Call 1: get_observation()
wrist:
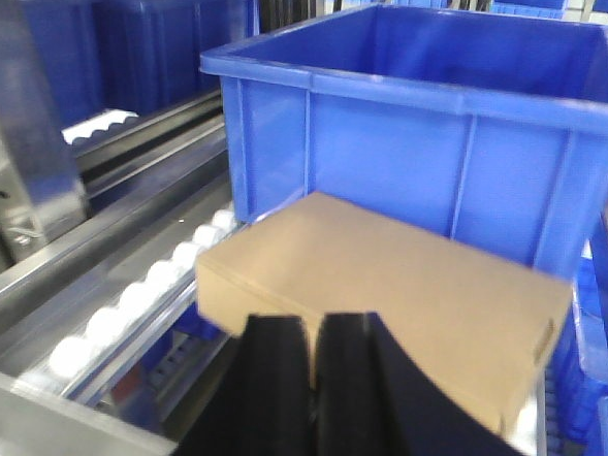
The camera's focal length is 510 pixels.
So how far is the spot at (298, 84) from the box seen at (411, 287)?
~0.187 m.
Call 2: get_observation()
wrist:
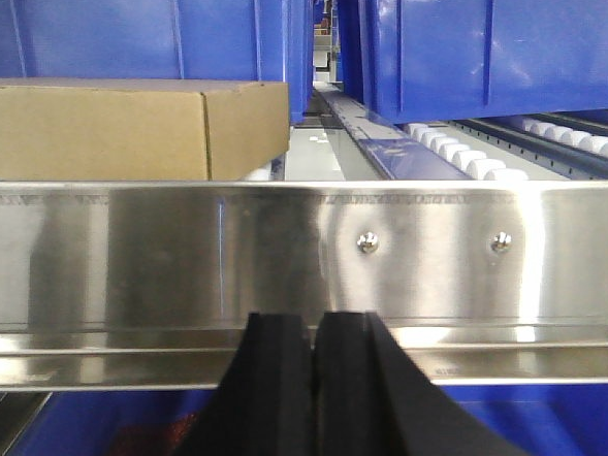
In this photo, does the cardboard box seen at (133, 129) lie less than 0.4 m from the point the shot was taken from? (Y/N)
Y.
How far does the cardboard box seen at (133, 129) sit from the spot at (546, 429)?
~0.874 m.
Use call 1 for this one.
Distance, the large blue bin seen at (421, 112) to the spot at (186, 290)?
~0.246 m.
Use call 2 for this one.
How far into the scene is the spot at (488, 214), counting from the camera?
~0.205 m.
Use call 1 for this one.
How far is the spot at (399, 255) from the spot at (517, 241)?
~0.104 m.
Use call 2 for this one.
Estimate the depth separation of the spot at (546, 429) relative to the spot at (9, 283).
~0.655 m.
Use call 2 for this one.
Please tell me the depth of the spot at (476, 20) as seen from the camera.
~0.557 m.
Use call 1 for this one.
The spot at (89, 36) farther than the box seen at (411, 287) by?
~0.408 m.
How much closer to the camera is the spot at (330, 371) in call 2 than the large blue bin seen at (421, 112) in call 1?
0.298 m.
